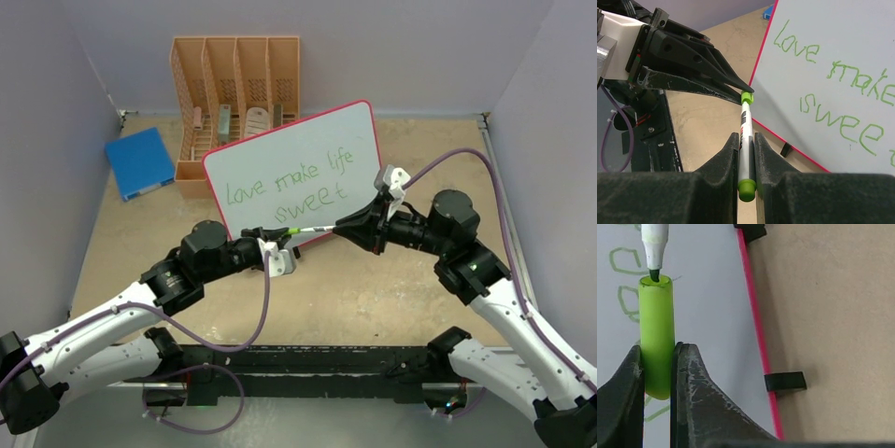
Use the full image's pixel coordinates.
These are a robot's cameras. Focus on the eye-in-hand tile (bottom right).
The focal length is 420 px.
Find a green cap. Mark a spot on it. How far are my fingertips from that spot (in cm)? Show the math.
Where the fingertips would meet: at (668, 356), depth ≈ 14.8 cm
Green cap: at (657, 330), depth ≈ 13.2 cm
Ahead = object depth − fingertip depth = 13.2 − 14.8 = -1.6 cm
Right of the fingertips ≈ -0.3 cm
Down from the fingertips ≈ -1.1 cm
Total distance = √(ahead² + right² + down²) = √((-1.6)² + (-0.3)² + (-1.1)²) = 2.0 cm
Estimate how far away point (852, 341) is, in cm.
32.7
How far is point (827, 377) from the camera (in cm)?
33.0
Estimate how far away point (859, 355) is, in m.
0.321
